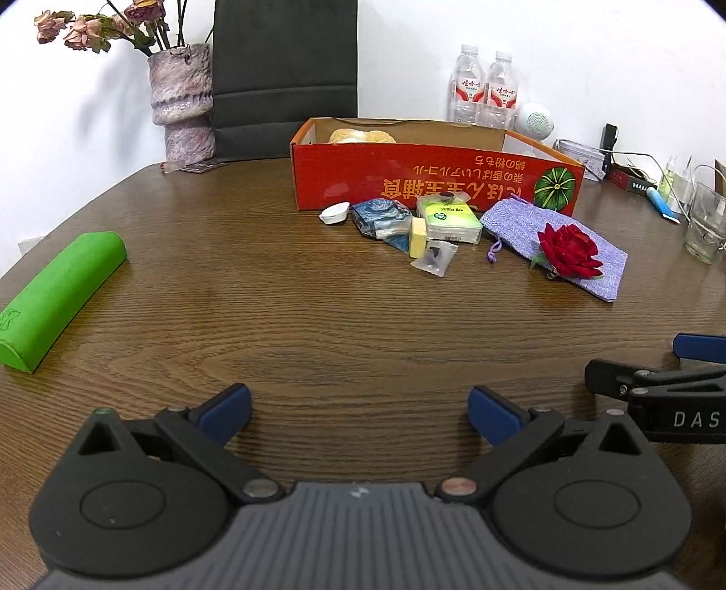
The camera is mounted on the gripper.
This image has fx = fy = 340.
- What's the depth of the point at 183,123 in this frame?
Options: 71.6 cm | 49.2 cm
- 49.2 cm
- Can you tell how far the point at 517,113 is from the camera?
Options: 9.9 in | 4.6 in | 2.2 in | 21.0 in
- 21.0 in
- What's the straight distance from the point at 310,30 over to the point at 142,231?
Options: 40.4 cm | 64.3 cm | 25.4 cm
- 40.4 cm
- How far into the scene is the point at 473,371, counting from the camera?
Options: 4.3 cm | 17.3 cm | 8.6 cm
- 17.3 cm
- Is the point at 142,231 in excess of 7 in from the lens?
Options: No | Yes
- Yes
